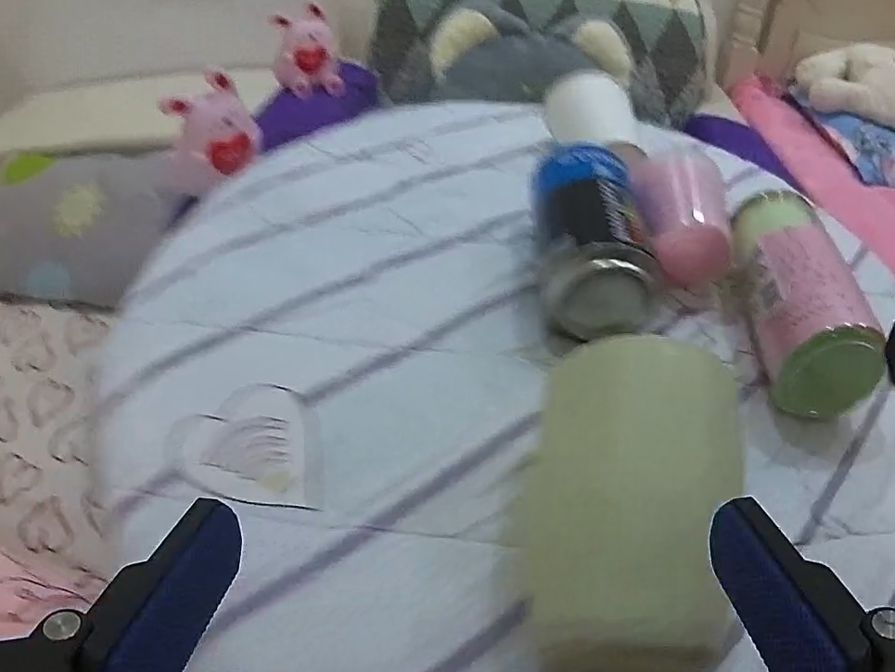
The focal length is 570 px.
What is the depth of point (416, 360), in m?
0.27
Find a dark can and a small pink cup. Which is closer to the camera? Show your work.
Dark can: at (600, 278), depth ≈ 25.6 cm
Small pink cup: at (677, 187), depth ≈ 31.4 cm
Depths: 25.6 < 31.4
Closer: dark can
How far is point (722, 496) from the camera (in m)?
0.16
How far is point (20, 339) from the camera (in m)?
0.77
